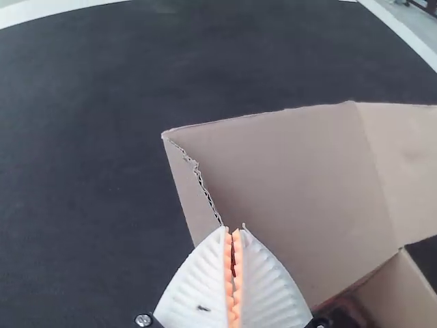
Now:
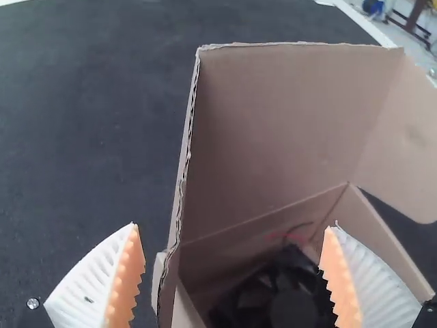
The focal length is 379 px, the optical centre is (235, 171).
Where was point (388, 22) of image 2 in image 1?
[410, 5]
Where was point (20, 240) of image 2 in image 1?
[36, 301]
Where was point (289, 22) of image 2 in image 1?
[309, 23]
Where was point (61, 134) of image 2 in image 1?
[69, 181]
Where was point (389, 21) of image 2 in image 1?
[410, 3]
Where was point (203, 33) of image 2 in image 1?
[217, 45]
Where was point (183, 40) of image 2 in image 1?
[196, 56]
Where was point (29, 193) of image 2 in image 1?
[41, 249]
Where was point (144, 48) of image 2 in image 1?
[154, 70]
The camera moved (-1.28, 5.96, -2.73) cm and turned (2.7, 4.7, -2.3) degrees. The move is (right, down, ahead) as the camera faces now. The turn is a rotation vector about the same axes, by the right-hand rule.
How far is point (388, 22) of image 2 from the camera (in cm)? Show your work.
Match in image 1: (410, 5)
Lens distortion: too large to triangulate
Estimated depth ≈ 355.7 cm
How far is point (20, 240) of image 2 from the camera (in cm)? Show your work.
Match in image 1: (36, 301)
Lens distortion: too large to triangulate
Estimated depth ≈ 28.0 cm
